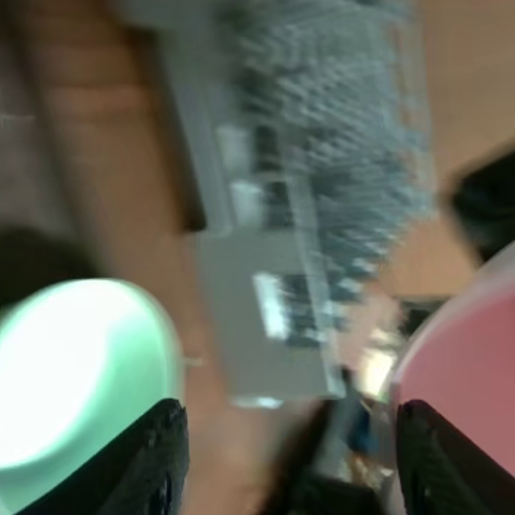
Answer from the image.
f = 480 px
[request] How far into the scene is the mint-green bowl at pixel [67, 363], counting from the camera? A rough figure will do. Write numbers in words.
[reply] Twenty-seven centimetres
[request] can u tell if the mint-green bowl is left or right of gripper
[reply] Left
